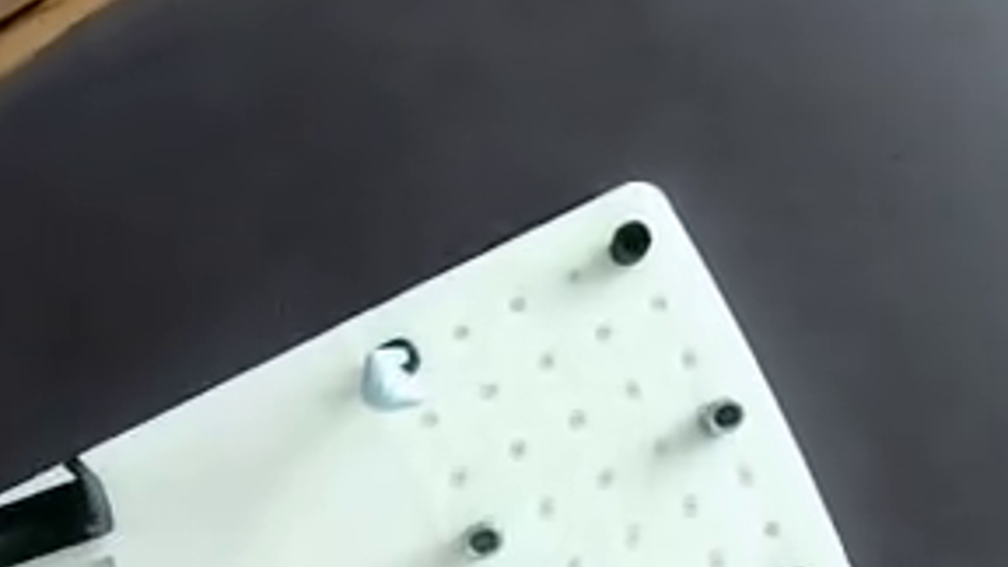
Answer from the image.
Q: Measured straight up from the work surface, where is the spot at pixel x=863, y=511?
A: It's 0 inches up.
